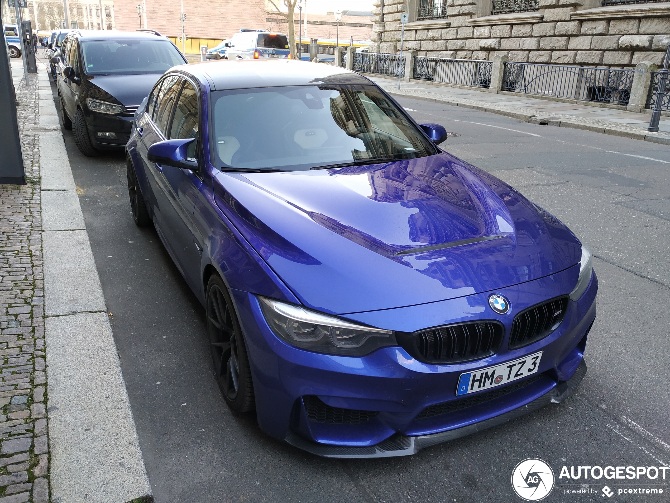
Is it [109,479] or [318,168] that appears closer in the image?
[109,479]

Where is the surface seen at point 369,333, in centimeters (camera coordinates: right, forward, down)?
(13, 218, 32)

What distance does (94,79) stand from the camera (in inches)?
335

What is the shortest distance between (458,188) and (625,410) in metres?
1.45

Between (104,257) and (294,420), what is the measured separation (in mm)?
3249

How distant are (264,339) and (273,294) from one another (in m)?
0.19

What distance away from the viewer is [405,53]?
27.4 meters

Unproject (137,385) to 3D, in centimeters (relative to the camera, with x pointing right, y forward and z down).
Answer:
(-109, 311, 74)

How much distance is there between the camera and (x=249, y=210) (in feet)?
9.18

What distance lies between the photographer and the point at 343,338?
7.23 ft

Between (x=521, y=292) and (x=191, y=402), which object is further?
(x=191, y=402)

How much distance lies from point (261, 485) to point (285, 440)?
0.22 meters

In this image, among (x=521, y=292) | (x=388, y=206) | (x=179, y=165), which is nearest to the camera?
(x=521, y=292)

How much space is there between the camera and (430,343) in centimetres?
221

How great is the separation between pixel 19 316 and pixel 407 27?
2918 centimetres

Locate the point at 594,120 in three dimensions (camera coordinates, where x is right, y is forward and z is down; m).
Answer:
(6.57, 14.22, -3.31)

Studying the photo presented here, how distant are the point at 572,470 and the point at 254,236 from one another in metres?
1.78

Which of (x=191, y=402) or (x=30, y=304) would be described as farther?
(x=30, y=304)

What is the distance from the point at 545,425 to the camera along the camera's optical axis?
2760mm

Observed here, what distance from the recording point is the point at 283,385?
2277 mm

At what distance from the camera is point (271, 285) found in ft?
7.72

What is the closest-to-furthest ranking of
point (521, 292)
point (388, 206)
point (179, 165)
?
point (521, 292) → point (388, 206) → point (179, 165)

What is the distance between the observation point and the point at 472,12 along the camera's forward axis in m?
24.5
